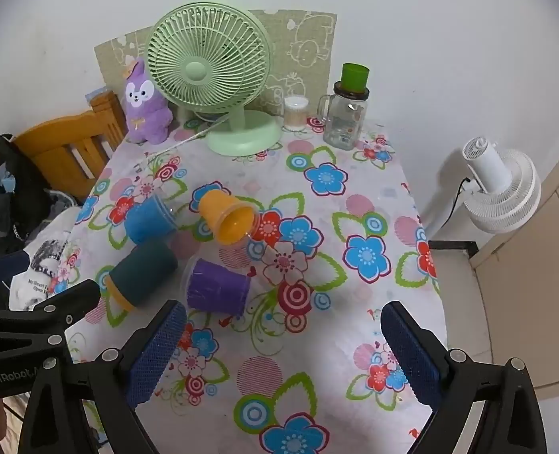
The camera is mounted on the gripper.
<question>In terms of distance to the camera, which is greater: the green desk fan at (209,73) or the spot at (356,48)?</question>
<answer>the spot at (356,48)</answer>
<question>Compared with the purple cup at (217,287), is the orange cup at (227,217) closer to the camera?</question>
<answer>no</answer>
<question>farther from camera: the spot at (311,259) than the spot at (84,196)?</question>
<answer>no</answer>
<question>Depth estimate for the blue cup at (149,221), please. Give it in millimetres. A rough figure will do.</question>
<answer>approximately 341mm</answer>
<question>Which is further off, the spot at (289,145) or the spot at (263,407)?</question>
<answer>the spot at (289,145)</answer>
<question>I need to know if the spot at (117,261) is closer than 500mm to the camera.</question>
<answer>yes</answer>
